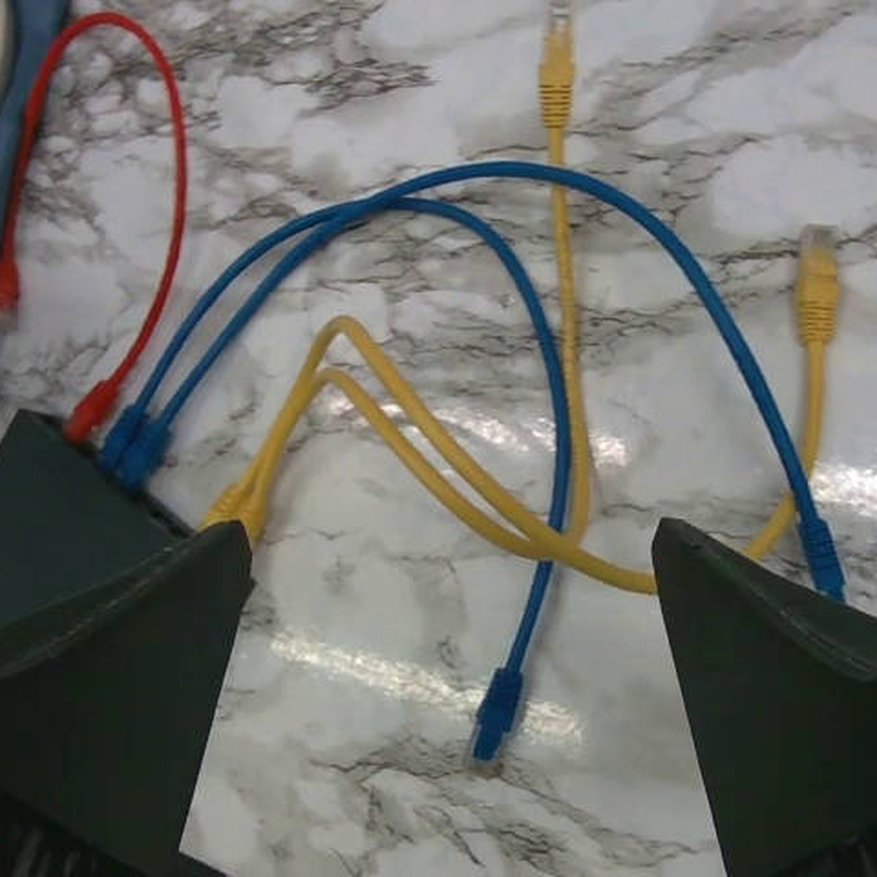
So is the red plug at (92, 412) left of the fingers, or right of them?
left
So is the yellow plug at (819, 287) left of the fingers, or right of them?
right
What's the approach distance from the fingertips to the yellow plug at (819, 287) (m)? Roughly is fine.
0.13 metres
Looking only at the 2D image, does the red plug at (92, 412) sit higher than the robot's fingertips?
yes
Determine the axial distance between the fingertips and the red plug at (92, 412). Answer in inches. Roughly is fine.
6 inches
